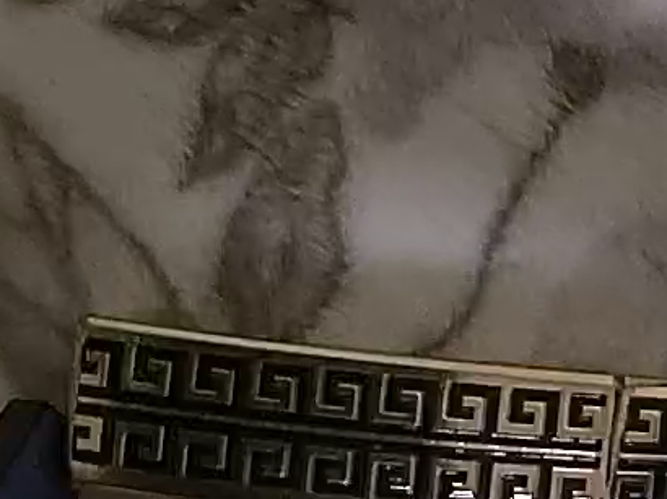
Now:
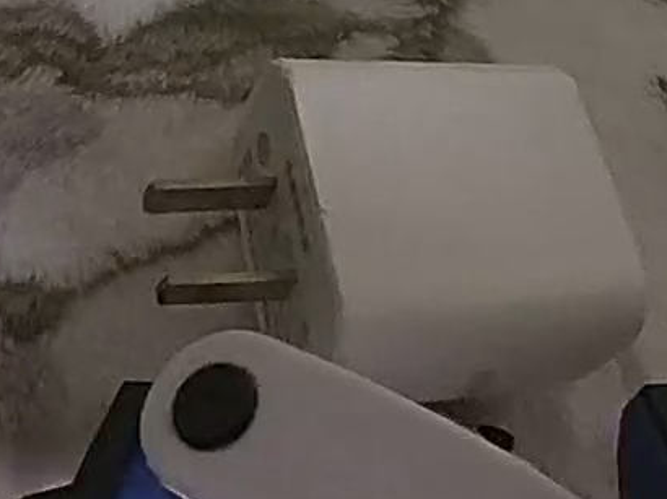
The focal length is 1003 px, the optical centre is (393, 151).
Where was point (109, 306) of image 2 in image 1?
out of view
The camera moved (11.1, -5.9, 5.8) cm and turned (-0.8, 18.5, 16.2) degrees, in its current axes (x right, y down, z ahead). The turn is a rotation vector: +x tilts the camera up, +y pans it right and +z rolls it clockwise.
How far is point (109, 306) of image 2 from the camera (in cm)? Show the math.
Match in image 1: out of view, so can't triangulate
Depth ≈ 12.6 cm
